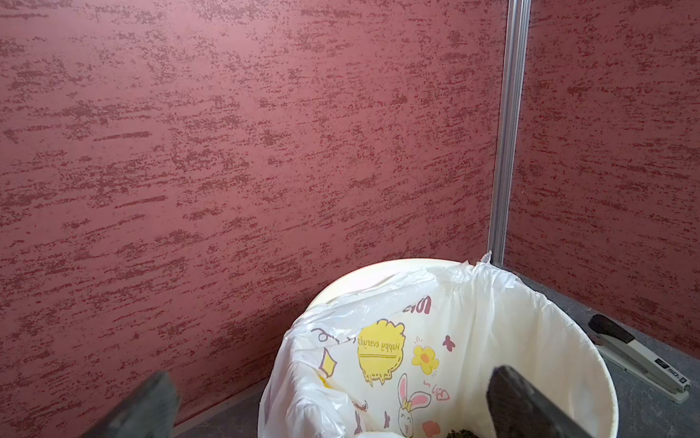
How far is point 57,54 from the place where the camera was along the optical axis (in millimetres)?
342

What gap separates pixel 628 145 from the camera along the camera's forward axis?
0.673m

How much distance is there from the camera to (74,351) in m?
0.449

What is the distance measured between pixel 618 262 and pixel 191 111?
2.956ft

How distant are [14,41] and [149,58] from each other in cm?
12.9

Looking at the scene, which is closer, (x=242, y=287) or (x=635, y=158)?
(x=242, y=287)

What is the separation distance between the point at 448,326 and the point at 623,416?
0.367m

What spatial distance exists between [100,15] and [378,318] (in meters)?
0.459

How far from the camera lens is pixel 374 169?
2.146 feet

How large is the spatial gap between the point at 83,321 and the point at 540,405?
56.9 centimetres

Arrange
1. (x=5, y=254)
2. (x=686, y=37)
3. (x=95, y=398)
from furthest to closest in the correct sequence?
1. (x=686, y=37)
2. (x=95, y=398)
3. (x=5, y=254)

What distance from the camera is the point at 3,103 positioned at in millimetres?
330

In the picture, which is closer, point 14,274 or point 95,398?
point 14,274

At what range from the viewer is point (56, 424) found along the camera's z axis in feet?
1.530

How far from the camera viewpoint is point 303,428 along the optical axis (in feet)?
0.782

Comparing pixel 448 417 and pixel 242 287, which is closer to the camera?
pixel 448 417

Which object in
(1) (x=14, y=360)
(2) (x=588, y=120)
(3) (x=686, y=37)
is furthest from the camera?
(2) (x=588, y=120)

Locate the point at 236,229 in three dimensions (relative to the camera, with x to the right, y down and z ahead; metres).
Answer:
(-0.190, 0.015, 0.526)

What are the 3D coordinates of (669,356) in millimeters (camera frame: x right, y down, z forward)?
(596, 239, 648)

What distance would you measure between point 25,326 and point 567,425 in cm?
59.1

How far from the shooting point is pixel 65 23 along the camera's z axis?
337 mm

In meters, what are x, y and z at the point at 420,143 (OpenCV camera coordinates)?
(0.153, -0.155, 0.706)

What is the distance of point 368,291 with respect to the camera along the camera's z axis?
1.246 ft
